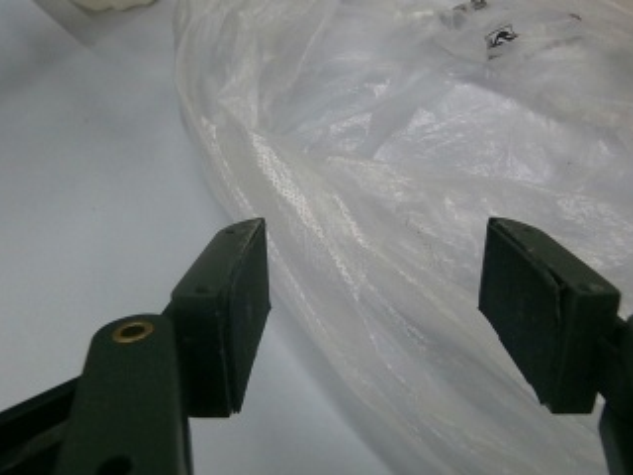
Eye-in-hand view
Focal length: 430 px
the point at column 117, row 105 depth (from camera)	275 mm
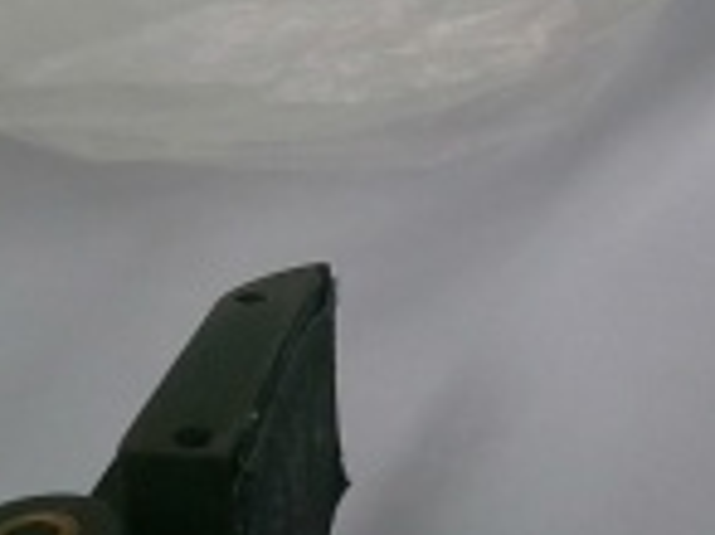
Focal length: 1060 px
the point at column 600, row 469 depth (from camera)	157 mm
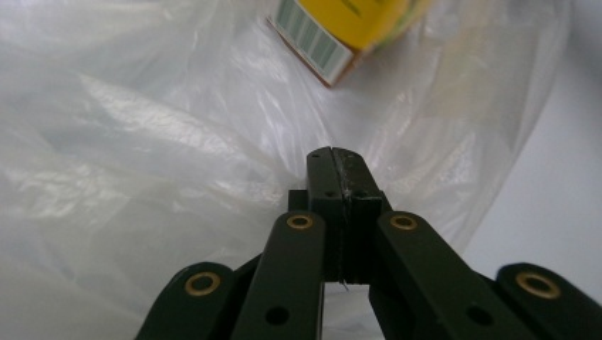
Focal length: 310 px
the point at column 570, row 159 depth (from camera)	159 mm
